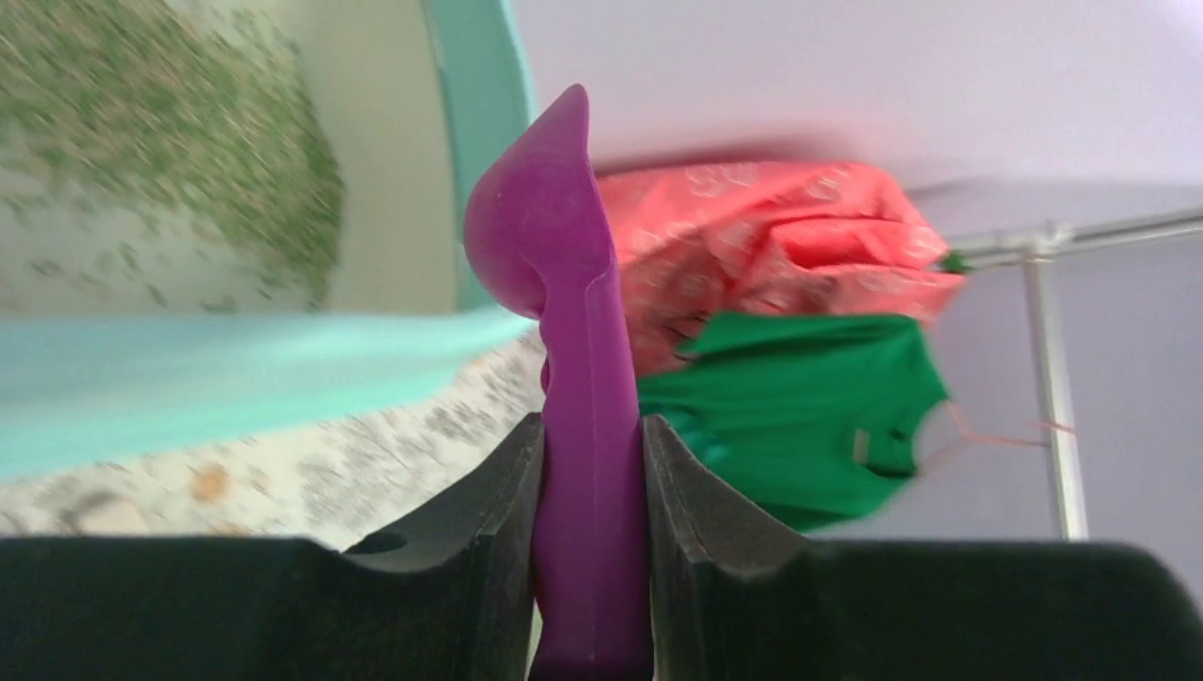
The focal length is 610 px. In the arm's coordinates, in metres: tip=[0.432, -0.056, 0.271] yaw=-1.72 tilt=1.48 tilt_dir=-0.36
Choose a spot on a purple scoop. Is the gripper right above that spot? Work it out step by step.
Purple scoop: at (536, 230)
Spot straight below the gripper: (2, 509)
Offset right in the picture: about -0.006 m (measured parallel to the ground, though from here the point appears right of the landing spot)
Offset up in the picture: about 0.059 m
Picture right, in the arm's axes = (cos(yaw), sin(yaw)) = (cos(-1.72), sin(-1.72)) = (-0.149, -0.989)
Picture up, in the arm's axes = (-sin(yaw), cos(yaw)) = (0.989, -0.149)
Move = offset right * picture right + offset up * picture up = -0.006 * (-0.149, -0.989) + 0.059 * (0.989, -0.149) = (0.059, -0.003) m
New position = tip + move = (0.432, -0.056) + (0.059, -0.003) = (0.491, -0.059) m
Length of the move = sqrt(0.059^2 + (-0.003)^2) = 0.059 m
Lined up (within 0.02 m)? 0.059 >= 0.02, so no
